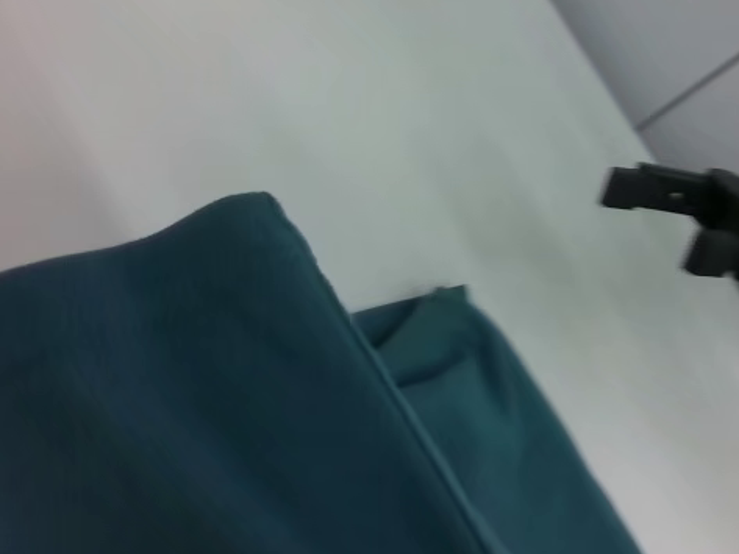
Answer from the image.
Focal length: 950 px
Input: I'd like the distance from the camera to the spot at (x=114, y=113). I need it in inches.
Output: In camera coordinates, the spot at (x=114, y=113) has a depth of 17.6 inches.
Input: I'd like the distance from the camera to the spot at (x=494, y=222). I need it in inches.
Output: In camera coordinates, the spot at (x=494, y=222) has a depth of 24.4 inches.
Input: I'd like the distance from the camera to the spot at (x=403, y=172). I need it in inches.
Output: In camera coordinates, the spot at (x=403, y=172) has a depth of 22.8 inches.
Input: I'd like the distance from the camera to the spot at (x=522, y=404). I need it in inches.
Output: In camera coordinates, the spot at (x=522, y=404) has a depth of 20.1 inches.
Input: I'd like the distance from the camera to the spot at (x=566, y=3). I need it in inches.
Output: In camera coordinates, the spot at (x=566, y=3) has a depth of 35.4 inches.
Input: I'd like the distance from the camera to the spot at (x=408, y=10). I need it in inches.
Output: In camera coordinates, the spot at (x=408, y=10) has a depth of 27.1 inches.
